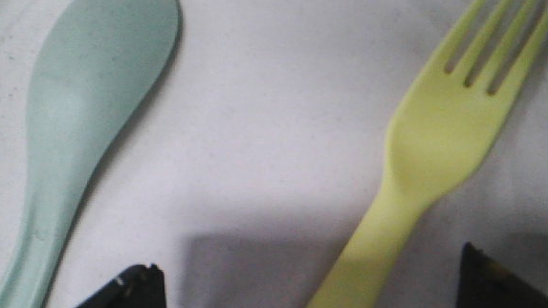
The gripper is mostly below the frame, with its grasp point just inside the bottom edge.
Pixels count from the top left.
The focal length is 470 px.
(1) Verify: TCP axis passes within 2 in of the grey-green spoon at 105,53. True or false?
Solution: false
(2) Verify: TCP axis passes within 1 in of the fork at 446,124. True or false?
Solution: false
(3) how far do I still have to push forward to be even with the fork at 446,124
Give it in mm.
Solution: I'd say 19 mm.
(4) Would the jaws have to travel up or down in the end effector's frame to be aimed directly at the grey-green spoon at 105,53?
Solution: You'd move up.
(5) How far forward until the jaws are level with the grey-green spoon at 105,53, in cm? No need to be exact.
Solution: 3 cm or so.
